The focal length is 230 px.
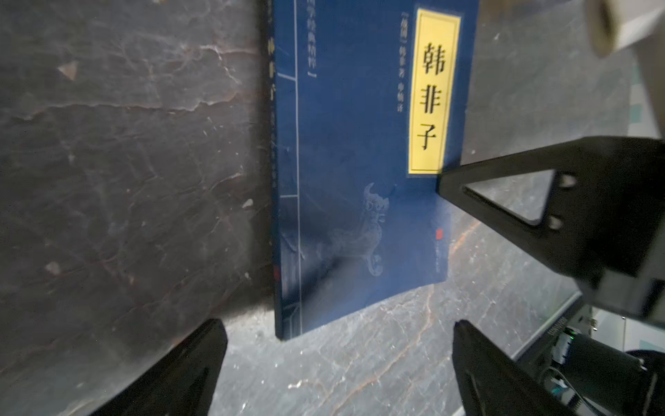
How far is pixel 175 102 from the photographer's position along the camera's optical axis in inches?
3.85

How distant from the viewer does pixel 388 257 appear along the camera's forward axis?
0.486 ft

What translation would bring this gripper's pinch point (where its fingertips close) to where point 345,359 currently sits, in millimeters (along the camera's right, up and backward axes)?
(6, -46, -56)

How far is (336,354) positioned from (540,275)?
27.2 cm

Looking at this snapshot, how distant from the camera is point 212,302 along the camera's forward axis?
111 millimetres

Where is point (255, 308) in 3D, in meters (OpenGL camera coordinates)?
(-0.042, -0.052, -0.121)

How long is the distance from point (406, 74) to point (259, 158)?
3.87 inches

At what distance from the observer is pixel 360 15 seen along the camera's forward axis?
12.1 centimetres

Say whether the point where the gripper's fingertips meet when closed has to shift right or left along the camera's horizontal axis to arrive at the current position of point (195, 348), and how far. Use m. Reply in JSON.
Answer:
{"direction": "left", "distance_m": 0.047}

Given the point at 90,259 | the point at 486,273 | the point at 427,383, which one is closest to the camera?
the point at 90,259

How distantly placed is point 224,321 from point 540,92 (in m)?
0.333

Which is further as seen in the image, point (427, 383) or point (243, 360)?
point (427, 383)

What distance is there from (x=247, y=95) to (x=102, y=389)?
5.18 inches

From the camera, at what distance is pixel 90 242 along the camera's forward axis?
0.089m

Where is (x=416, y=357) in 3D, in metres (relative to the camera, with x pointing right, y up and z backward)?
(0.064, -0.116, -0.184)

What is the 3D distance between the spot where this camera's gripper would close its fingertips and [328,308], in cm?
3.3

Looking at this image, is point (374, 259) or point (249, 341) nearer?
point (249, 341)

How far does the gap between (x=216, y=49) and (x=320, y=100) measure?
0.050 m

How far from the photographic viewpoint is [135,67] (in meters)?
0.091

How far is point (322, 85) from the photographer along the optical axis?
115 millimetres

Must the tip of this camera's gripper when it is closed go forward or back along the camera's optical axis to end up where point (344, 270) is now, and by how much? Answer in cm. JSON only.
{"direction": "forward", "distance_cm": 3.7}

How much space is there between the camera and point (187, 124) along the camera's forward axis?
0.330ft

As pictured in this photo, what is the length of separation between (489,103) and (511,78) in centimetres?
4.0

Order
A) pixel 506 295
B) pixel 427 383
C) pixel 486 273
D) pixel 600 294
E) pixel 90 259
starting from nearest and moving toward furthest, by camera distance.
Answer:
1. pixel 90 259
2. pixel 600 294
3. pixel 427 383
4. pixel 486 273
5. pixel 506 295

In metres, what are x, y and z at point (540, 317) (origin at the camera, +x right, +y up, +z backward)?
(0.249, -0.132, -0.282)

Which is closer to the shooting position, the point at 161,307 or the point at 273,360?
the point at 161,307

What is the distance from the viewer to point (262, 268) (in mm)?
121
